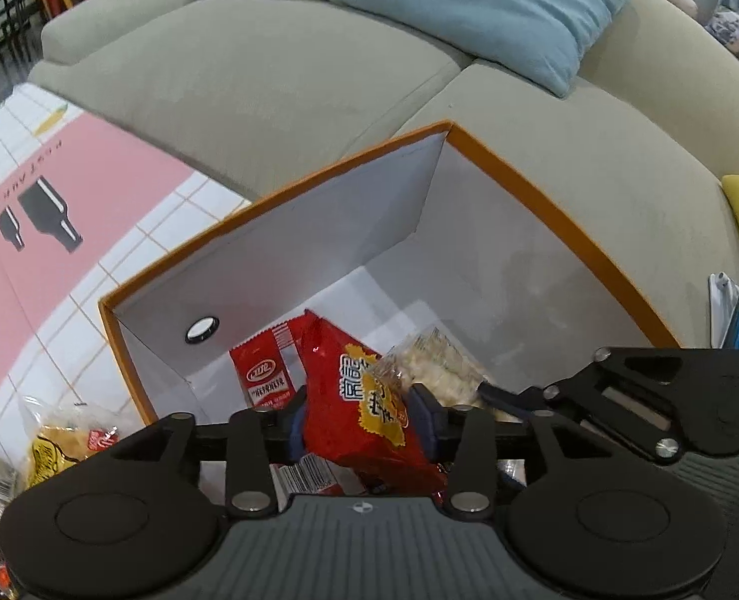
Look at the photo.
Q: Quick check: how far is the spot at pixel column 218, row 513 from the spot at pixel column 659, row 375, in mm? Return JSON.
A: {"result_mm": 146}
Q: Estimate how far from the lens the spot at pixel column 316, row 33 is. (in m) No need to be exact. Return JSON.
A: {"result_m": 0.45}
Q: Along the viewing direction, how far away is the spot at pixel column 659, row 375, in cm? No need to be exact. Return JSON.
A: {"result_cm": 11}
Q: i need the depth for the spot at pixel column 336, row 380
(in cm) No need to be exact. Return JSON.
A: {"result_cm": 13}
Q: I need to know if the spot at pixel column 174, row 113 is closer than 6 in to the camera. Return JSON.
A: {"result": false}
